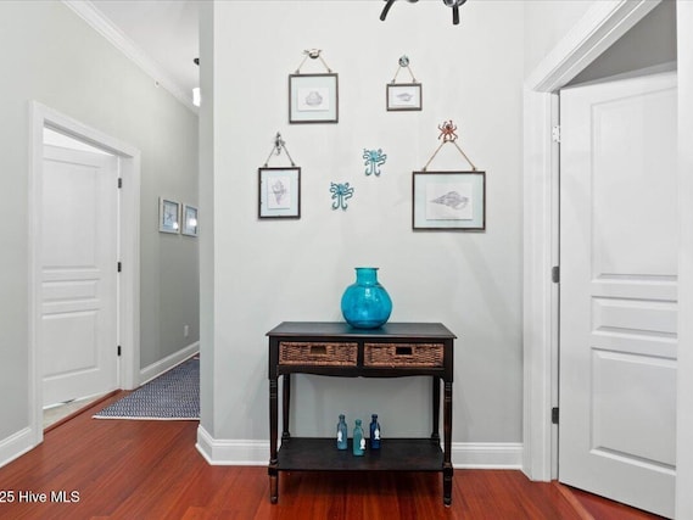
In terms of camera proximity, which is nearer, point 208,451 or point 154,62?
point 208,451

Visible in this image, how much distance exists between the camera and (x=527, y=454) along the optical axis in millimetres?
2181

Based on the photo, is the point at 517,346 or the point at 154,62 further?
the point at 154,62

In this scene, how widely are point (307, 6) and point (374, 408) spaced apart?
89.3 inches

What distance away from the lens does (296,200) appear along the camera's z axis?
233 cm

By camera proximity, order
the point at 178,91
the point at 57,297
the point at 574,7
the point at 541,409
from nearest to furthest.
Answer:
the point at 574,7 < the point at 541,409 < the point at 57,297 < the point at 178,91

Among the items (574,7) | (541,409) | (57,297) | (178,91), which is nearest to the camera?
(574,7)

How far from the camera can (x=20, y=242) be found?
97.5 inches

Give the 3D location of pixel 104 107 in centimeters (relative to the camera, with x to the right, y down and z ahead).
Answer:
(-184, -116, 323)

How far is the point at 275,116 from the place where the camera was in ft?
7.70

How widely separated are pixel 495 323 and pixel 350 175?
1.14 metres

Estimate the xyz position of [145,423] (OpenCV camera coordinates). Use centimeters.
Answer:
(-138, 112, 290)

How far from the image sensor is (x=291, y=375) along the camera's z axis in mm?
2326

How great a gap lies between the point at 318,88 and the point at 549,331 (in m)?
1.79

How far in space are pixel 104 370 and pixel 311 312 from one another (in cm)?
227

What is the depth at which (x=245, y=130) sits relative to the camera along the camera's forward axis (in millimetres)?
2351

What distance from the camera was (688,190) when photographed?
3.68 feet

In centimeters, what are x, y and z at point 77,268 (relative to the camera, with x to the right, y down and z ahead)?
(-215, 7, 339)

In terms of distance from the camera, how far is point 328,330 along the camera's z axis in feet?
6.76

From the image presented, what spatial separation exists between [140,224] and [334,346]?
259cm

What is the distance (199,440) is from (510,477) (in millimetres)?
1780

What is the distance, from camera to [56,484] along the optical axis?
2.12m

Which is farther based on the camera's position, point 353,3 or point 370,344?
point 353,3
